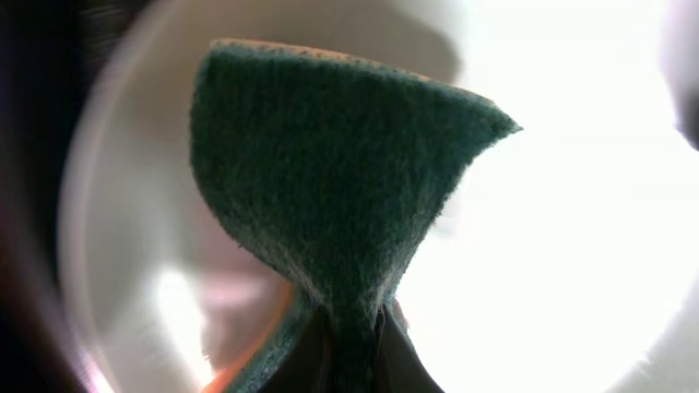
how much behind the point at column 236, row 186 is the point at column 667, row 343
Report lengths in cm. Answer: 4.4
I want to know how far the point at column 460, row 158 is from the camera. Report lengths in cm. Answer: 7.4
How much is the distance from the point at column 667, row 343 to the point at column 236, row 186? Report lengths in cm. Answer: 15.4
